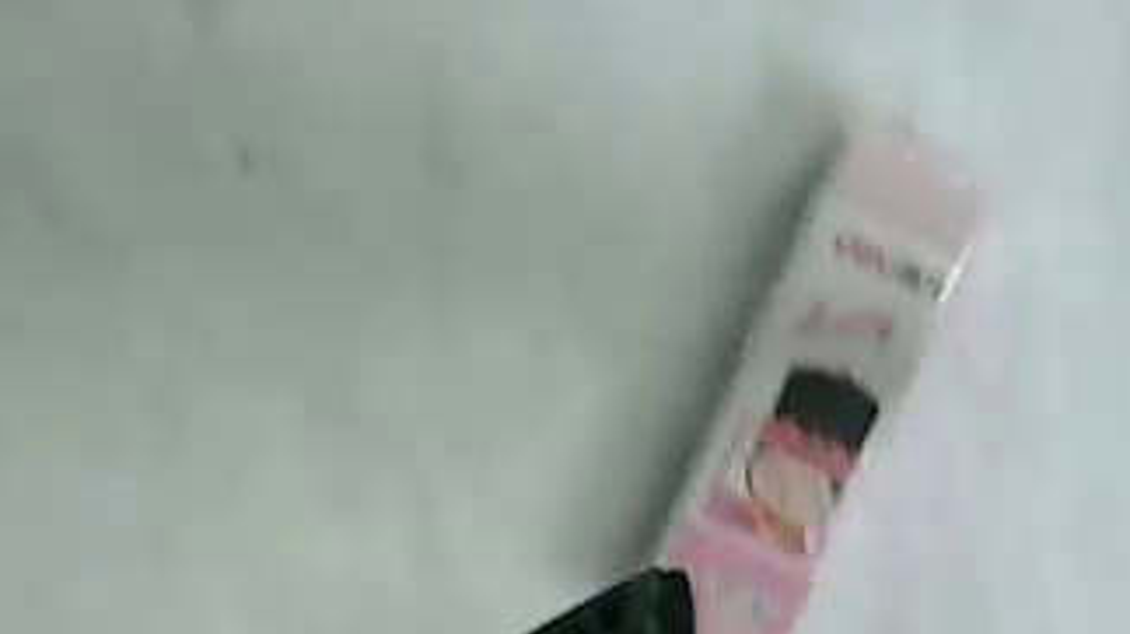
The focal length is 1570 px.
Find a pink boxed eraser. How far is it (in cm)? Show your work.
Position in the image: (834, 352)
Opposite edges: (733, 385), (869, 449)
Span in pixels = √((869 - 733)² + (449 - 385)²) = 150 px
True span ≈ 1.5 cm
Depth = focal length × true span / span in pixels = 1570 × 1.5 / 150 = 15.7 cm
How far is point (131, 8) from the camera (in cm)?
15.9
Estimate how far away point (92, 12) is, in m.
0.159
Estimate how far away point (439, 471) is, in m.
0.170
